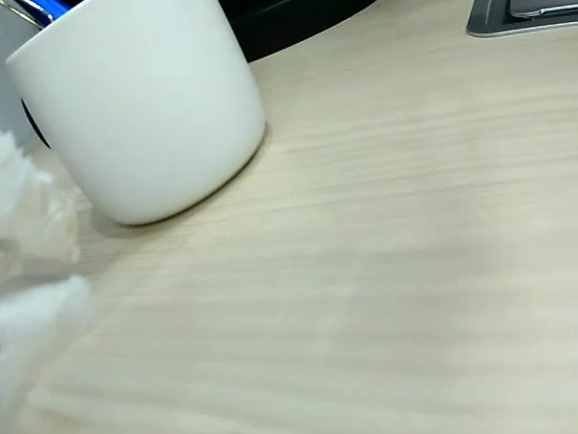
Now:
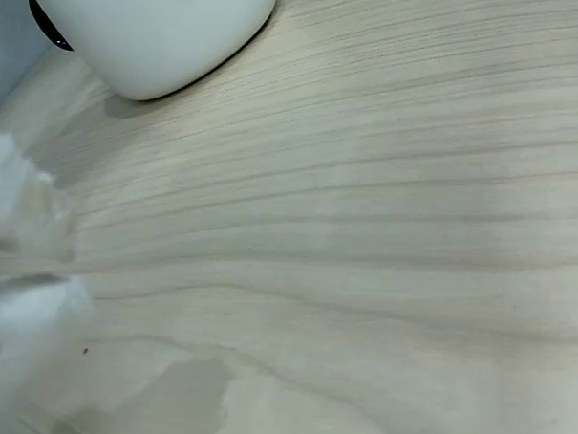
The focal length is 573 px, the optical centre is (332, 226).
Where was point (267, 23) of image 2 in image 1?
[255, 156]
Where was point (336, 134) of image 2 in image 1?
[316, 304]
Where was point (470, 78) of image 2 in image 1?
[447, 258]
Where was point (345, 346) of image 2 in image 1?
out of view
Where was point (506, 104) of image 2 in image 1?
[478, 291]
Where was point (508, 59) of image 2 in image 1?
[486, 238]
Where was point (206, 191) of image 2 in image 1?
[193, 341]
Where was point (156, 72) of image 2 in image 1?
[147, 201]
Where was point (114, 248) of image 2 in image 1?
[105, 378]
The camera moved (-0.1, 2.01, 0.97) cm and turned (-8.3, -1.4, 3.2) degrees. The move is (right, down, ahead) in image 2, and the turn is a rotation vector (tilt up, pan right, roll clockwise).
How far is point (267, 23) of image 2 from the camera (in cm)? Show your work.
Match in image 1: (255, 156)
Lens distortion: too large to triangulate
Depth ~ 20.3 cm
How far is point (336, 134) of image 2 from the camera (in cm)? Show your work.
Match in image 1: (316, 304)
Lens distortion: small
With the camera's turn undone = (316, 304) rotated by (8.3, 1.4, -3.2) degrees = (332, 221)
Disparity in y = 221 - 134 = 87 px
Pixels from centre = 221 - 226 = -5 px
Depth = (focal length * move down - pixels from centre * move ahead) / disparity = (573 * 2.01 - (-5) * 0.97) / 87 = (1151.73 - (-4.85)) / 87 = 1156.58 / 87 = 13.3 cm
